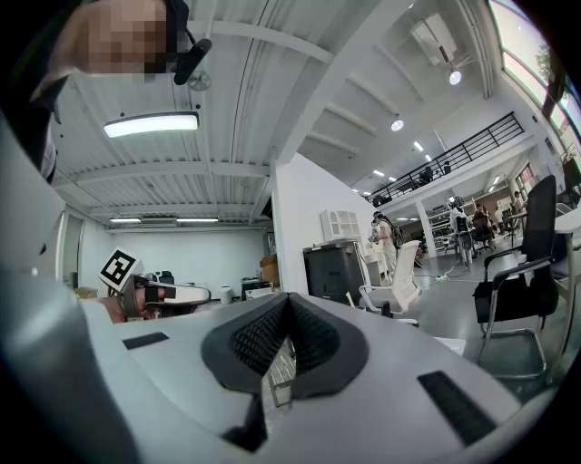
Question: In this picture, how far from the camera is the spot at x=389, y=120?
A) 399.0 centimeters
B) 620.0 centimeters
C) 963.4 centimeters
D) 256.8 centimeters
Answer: A

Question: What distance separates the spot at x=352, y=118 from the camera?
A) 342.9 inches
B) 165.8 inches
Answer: B

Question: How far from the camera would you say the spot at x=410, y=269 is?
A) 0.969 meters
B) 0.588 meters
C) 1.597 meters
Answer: A

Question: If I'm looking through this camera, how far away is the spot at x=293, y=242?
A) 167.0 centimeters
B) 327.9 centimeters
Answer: A

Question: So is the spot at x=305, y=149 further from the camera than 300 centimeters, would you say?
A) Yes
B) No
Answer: A

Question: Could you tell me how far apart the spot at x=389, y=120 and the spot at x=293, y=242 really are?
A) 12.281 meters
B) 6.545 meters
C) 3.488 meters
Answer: B

